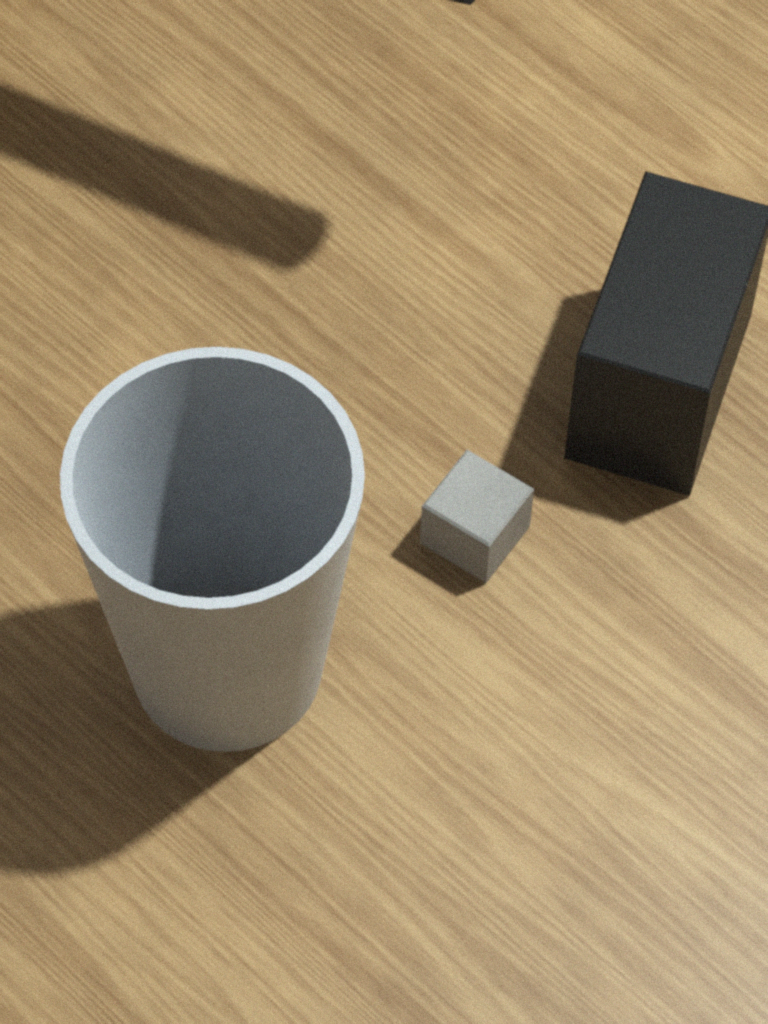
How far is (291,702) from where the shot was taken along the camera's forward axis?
790 mm

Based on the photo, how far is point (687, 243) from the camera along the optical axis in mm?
823

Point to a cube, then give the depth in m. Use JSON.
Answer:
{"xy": [476, 516], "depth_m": 0.818}

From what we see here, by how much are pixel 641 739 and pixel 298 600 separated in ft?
0.43

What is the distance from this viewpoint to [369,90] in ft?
3.02

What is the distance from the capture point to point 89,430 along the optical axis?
0.74m

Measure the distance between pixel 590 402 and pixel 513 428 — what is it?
0.04 meters

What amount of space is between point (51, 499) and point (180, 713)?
93 millimetres

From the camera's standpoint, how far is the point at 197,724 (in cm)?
78.9

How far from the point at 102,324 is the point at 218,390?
127 mm

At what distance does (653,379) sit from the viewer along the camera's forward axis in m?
0.80

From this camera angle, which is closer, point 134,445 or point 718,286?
point 134,445

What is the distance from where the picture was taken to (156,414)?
75.9 cm

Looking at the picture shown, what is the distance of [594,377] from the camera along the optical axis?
812mm

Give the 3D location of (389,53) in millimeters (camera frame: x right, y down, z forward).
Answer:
(2, -143, 927)

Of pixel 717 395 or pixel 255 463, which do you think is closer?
pixel 255 463

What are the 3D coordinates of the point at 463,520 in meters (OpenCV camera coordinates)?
(0.022, 0.002, 0.818)

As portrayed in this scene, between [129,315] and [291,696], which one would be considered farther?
[129,315]

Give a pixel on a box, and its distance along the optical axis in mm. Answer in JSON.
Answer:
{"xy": [666, 332], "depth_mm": 808}
